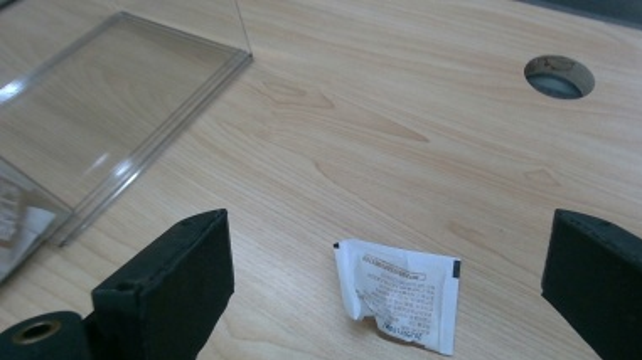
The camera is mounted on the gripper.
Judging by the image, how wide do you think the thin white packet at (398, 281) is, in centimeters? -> 5.9 cm
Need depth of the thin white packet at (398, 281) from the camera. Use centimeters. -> 18.7 cm
